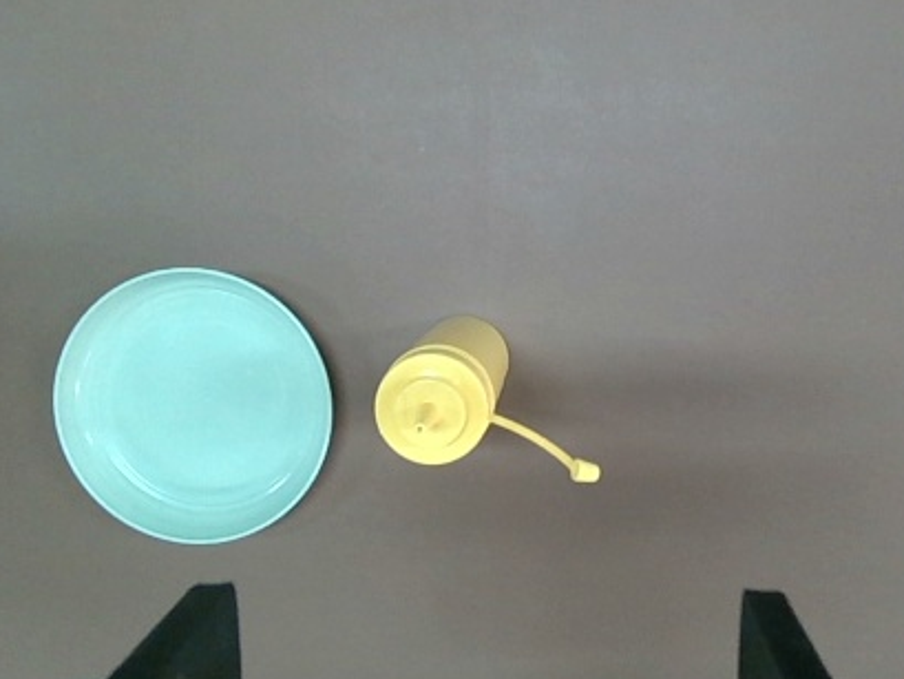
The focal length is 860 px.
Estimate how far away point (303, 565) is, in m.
0.638
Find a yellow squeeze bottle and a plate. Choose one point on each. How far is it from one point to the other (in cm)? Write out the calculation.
Yellow squeeze bottle: pixel (438, 394), depth: about 44.9 cm
Plate: pixel (191, 394), depth: about 61.8 cm
Gap across the image: about 20.4 cm
Depth gap = 61.8 - 44.9 = 16.9 cm
Total distance = sqrt(gap across the image^2 + depth gap^2) = sqrt(20.4^2 + 16.9^2) = 26.5 cm
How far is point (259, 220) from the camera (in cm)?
61.4
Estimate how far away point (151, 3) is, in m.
0.600
